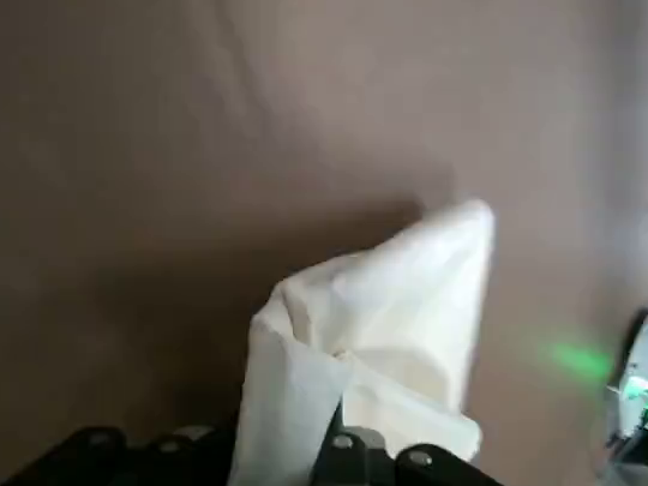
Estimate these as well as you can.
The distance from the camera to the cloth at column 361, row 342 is 17.9 cm.
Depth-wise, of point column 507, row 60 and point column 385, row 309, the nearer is point column 385, row 309.
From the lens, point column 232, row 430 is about 11.7 cm away.
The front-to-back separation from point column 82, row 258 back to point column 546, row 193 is 23.9 cm.
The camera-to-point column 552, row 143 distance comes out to 39.7 cm.
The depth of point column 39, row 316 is 16.4 cm.
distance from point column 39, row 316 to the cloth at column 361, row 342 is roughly 11.7 cm
